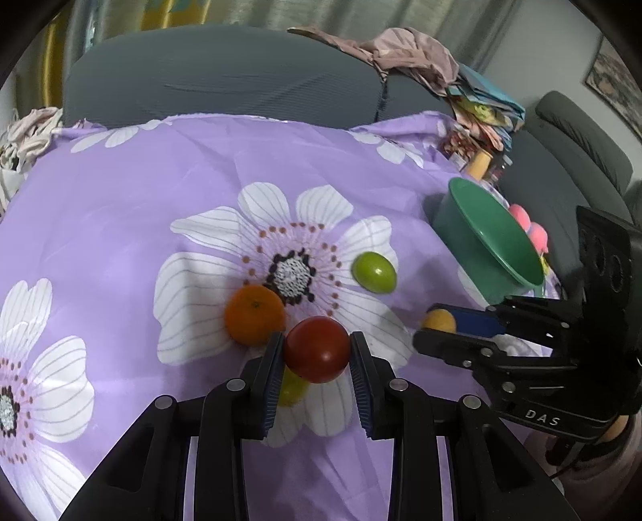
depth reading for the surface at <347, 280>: 23.1 centimetres
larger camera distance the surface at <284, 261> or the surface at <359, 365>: The surface at <284, 261>
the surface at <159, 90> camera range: 30.0 centimetres
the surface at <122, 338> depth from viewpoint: 13.0 centimetres
